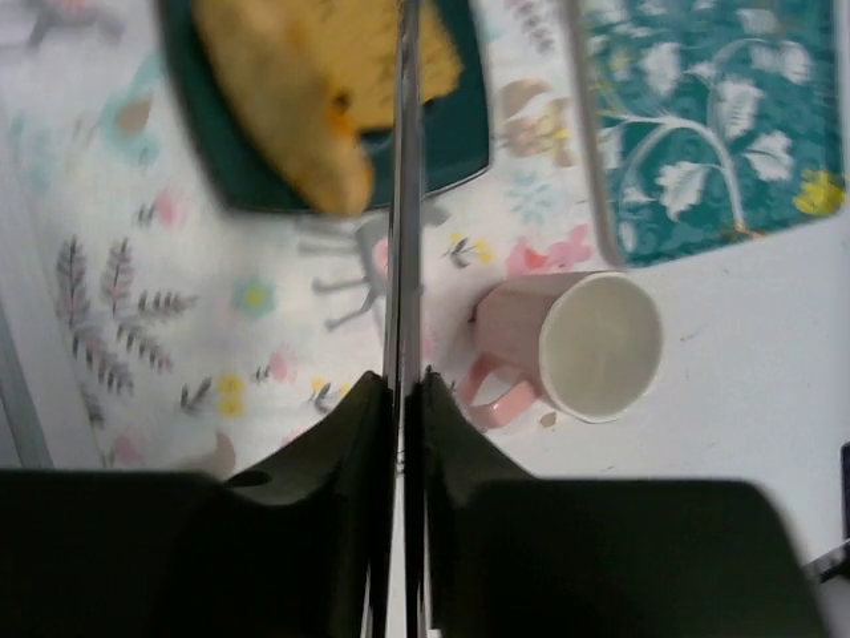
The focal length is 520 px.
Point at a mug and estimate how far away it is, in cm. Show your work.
Position in the image: (579, 335)
Edge pixels: (478, 354), (661, 343)
Size in pixels = sqrt((661 - 478)^2 + (354 - 343)^2) = 183 px
True size: about 10.9 cm
Distance from the camera = focal length * true size / size in pixels = 520 * 10.9 / 183 = 31.0 cm
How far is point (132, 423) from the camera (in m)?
0.302
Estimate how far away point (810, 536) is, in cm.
53.2
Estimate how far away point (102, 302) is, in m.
0.291
